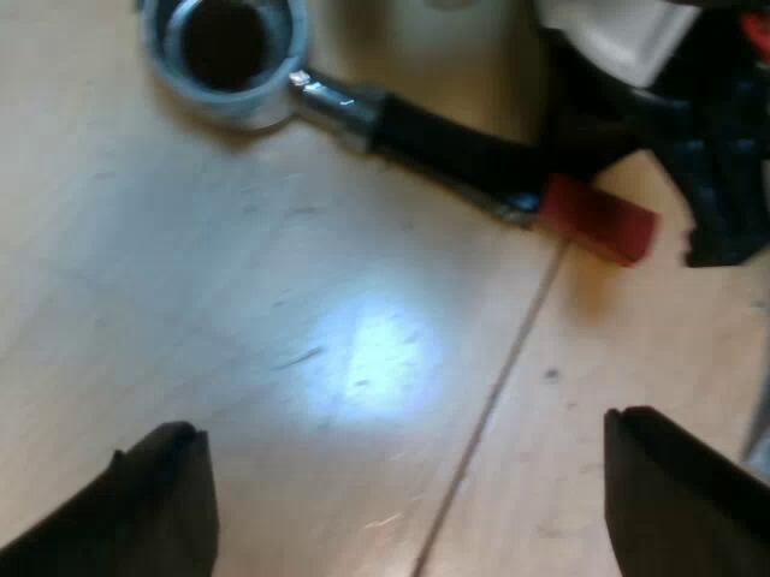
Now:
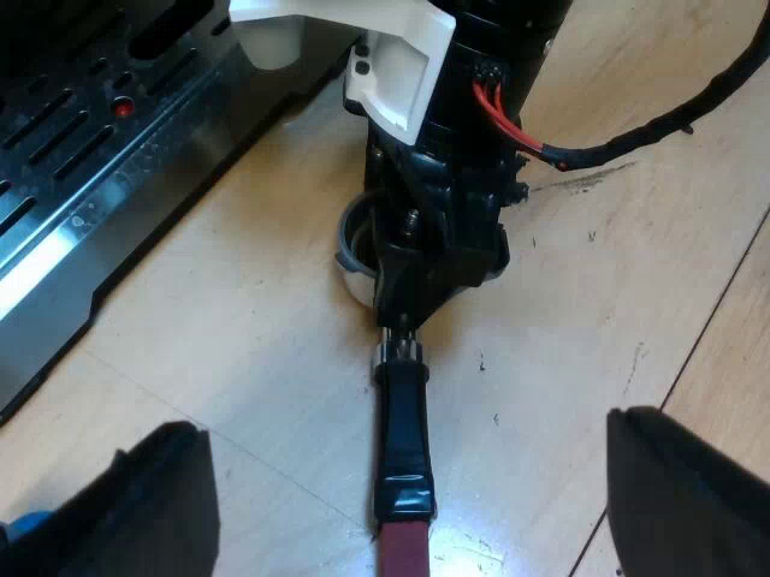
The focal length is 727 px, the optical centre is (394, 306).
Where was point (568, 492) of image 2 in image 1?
[493, 299]
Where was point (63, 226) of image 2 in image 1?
out of view
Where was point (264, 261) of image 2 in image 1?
[100, 51]
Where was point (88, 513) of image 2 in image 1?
on the gripper
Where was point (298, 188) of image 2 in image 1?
out of view
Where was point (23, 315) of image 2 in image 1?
out of view
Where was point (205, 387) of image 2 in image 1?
[53, 223]
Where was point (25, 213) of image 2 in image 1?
out of view
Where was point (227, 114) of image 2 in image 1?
out of view
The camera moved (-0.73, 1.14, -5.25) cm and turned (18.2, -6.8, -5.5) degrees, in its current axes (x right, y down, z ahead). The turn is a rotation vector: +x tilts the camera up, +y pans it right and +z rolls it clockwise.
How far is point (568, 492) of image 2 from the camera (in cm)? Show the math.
Same point in image 1: (493, 299)
Lens distortion: small
With the camera's turn undone = (493, 299) rotated by (-18.2, 6.8, 5.5) degrees = (580, 555)
Disparity in y = 555 − 492 = 63 px
Pixels from centre = 555 − 306 = 249 px
Depth = (focal length × move down − pixels from centre × move ahead) ÷ disparity = (727 × 1.14 − 249 × (-5.25)) ÷ 63 = (828.78 − (-1307.25)) ÷ 63 = 2136.03 ÷ 63 = 33.9 cm
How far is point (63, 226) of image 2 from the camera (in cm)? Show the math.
Same point in image 1: out of view, so can't triangulate
Depth ≈ 31.8 cm
